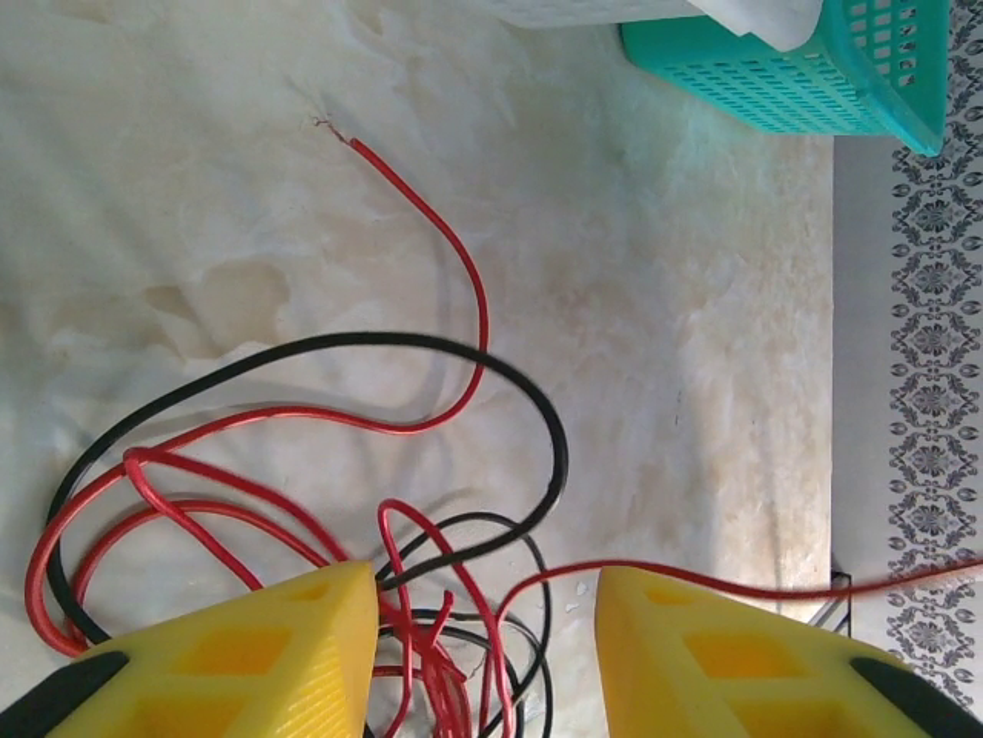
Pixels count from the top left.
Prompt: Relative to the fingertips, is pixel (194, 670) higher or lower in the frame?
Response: Lower.

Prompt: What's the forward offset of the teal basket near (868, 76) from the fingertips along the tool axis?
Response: Roughly 21.0 cm.

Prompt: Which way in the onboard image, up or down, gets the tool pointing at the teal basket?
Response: Up.

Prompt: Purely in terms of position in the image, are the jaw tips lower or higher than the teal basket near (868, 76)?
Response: Lower.

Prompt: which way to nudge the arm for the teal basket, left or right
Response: Right.

